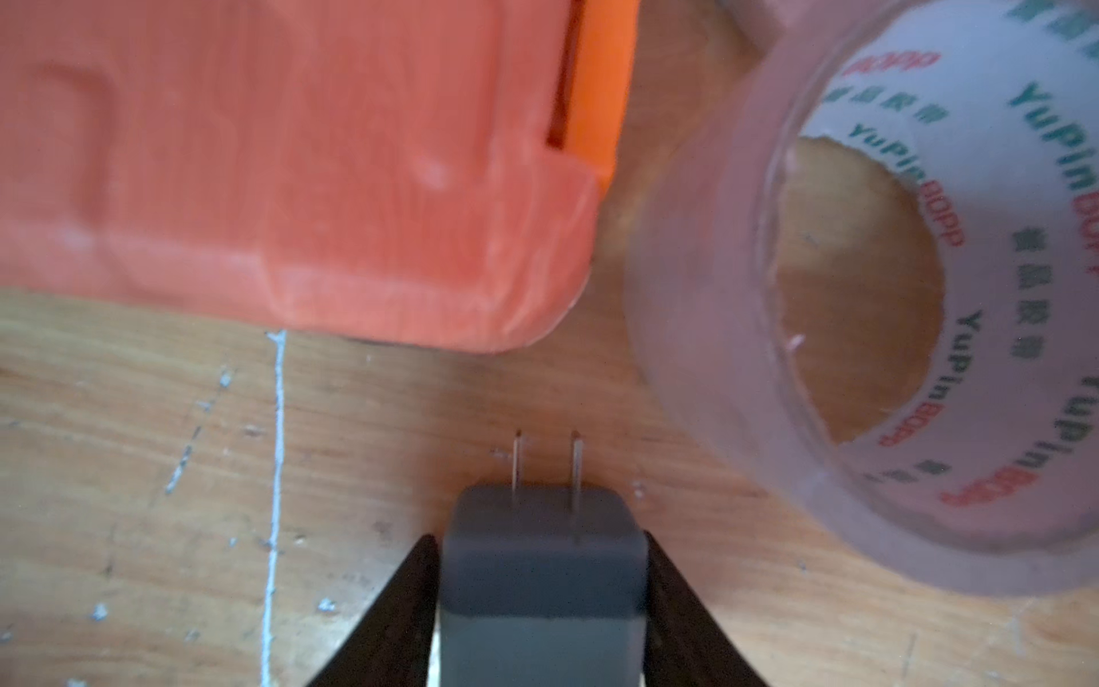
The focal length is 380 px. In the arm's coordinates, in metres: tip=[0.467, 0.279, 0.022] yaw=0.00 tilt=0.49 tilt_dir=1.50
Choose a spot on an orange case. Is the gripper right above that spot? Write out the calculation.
Orange case: at (284, 163)
Where the gripper would land: (540, 554)
Gap right in the image ≈ -0.030 m
Gap up in the image ≈ 0.067 m
Image right, in the arm's axes = (cos(yaw), sin(yaw)) = (cos(0.00), sin(0.00)) = (1.000, 0.000)
Image up, in the arm's axes = (-sin(yaw), cos(yaw)) = (0.000, 1.000)
Move = gap right × image right + gap up × image up = -0.030 × (1.000, 0.000) + 0.067 × (0.000, 1.000) = (-0.030, 0.067) m
New position = tip + move = (0.467, 0.279) + (-0.030, 0.067) = (0.437, 0.346) m
Length of the move = √((-0.030)² + 0.067²) = 0.073 m
Lined up (within 0.02 m)? 0.073 ≥ 0.02, so no
